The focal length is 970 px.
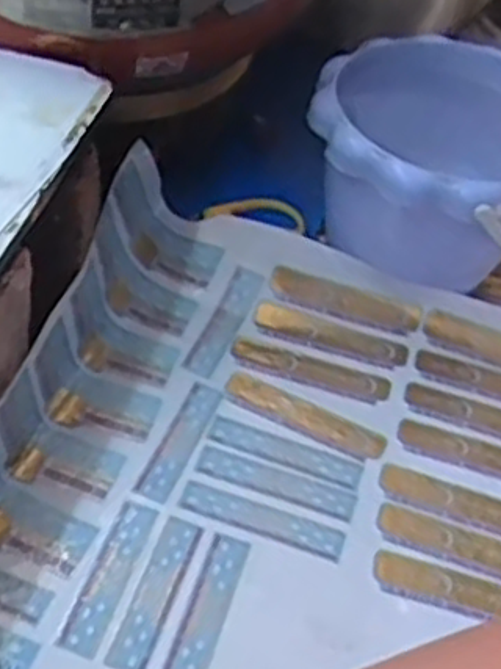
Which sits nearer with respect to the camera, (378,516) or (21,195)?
(21,195)

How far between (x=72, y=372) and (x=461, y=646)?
266mm

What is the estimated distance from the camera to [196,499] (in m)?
0.493

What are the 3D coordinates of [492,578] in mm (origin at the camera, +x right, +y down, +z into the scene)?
(120, 122, 489)

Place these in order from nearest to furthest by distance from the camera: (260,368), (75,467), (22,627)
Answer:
(22,627) < (75,467) < (260,368)

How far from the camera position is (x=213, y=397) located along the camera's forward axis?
1.783 ft

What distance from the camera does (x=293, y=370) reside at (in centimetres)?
56.6

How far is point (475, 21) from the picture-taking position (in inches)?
35.28

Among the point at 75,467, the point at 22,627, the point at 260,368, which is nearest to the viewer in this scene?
the point at 22,627

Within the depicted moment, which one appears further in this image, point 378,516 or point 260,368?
point 260,368

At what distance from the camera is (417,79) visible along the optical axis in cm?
61.6

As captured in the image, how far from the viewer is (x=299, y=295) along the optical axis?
602mm

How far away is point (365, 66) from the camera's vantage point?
588 millimetres

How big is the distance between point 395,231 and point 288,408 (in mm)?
117

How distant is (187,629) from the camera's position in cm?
44.2

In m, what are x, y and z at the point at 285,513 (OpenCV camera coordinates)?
(0.018, 0.091, 0.496)

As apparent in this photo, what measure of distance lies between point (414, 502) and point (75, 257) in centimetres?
21.8

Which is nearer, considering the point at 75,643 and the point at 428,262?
the point at 75,643

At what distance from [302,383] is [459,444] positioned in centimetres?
9.3

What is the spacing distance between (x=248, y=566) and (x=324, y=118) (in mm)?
247

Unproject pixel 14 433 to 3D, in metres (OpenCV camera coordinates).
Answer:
(-0.118, 0.049, 0.478)

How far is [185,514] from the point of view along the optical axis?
48.6 centimetres

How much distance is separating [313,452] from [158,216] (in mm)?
185
